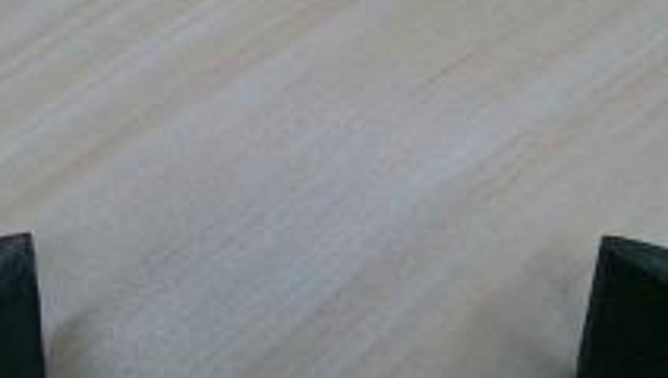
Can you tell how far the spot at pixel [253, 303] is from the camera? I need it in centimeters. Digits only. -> 11.1
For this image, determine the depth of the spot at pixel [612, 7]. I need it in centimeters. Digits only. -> 15.3
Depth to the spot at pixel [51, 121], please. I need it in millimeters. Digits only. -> 125
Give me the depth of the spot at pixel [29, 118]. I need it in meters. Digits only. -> 0.125
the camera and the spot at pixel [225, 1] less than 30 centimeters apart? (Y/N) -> Y
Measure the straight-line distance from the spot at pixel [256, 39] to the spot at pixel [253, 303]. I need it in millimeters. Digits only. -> 56
